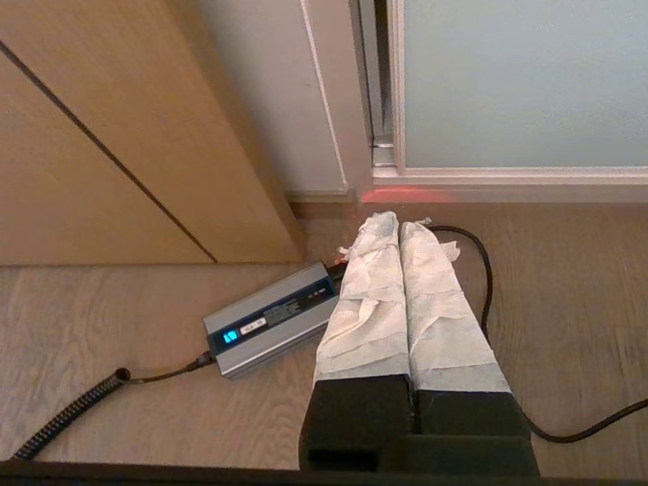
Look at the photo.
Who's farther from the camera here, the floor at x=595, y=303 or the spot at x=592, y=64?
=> The floor at x=595, y=303
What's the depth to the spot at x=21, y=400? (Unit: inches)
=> Around 31.2 inches
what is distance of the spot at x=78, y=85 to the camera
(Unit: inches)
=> Around 16.9 inches
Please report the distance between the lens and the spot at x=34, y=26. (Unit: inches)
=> Around 14.7 inches
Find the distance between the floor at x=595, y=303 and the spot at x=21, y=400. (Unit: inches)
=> Around 39.3 inches
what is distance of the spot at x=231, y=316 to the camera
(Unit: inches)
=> Around 28.8 inches
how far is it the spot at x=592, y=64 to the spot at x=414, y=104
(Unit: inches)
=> Around 9.2 inches
